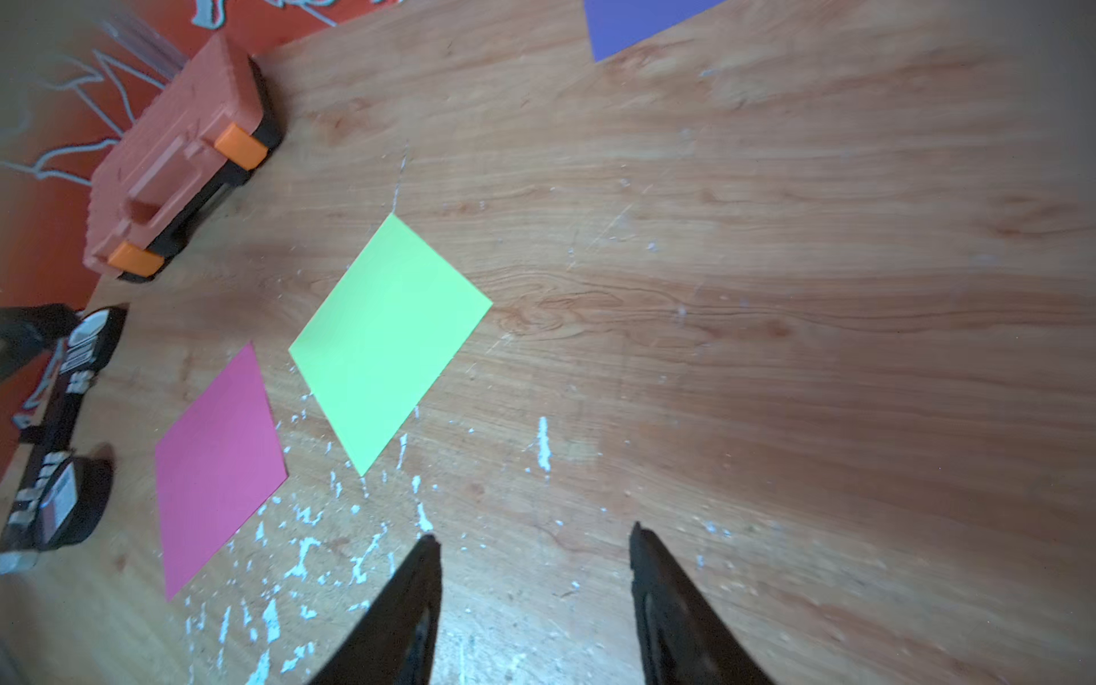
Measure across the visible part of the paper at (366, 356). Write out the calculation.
True size ≈ 14.4 cm
Edge pixels: (325, 412), (442, 258)
Apparent size = √((442 − 325)² + (412 − 258)²) = 193 px
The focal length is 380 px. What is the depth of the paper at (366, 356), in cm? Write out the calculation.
Distance = focal length × true size / apparent size = 380 × 14.4 / 193 = 28.4 cm
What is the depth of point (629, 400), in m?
0.211
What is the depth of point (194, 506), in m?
0.326
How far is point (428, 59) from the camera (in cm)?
39.1
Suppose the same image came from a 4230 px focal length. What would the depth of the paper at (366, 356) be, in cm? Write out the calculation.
Distance = focal length × true size / apparent size = 4230 × 14.4 / 193 = 315.6 cm
